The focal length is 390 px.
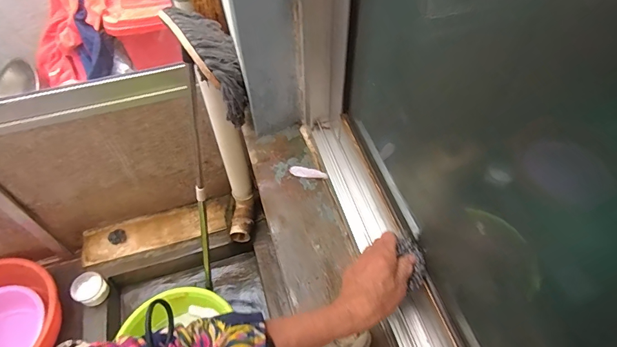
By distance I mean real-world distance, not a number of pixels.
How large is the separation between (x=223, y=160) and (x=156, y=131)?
0.235 meters

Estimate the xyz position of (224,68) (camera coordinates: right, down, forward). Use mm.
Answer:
(-150, -187, 685)

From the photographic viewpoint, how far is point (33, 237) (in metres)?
1.424

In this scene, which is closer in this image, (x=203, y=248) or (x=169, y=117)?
(x=169, y=117)

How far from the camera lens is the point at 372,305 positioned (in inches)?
16.54

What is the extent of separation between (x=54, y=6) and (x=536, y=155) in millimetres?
2120

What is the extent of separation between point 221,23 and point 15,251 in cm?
128.5

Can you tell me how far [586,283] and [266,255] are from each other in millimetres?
976

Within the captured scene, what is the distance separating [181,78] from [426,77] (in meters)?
0.967

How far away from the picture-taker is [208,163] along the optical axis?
4.507 feet

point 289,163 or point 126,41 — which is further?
point 126,41

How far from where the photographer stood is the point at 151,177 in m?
1.351

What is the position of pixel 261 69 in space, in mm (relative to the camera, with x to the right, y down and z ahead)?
(-81, -176, 656)

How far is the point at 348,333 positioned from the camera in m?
0.411

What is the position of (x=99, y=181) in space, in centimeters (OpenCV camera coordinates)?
(-70.5, 2.7, 129.7)

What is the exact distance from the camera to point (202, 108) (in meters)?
1.177

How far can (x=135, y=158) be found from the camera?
1.274 meters

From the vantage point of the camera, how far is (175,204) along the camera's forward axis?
4.860 feet

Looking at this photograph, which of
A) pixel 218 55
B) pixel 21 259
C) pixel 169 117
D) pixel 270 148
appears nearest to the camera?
pixel 218 55

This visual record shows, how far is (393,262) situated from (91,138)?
1.045 meters

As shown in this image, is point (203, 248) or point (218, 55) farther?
point (203, 248)

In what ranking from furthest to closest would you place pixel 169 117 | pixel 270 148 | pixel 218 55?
pixel 169 117
pixel 270 148
pixel 218 55

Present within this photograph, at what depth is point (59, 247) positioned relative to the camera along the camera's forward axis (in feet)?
4.930
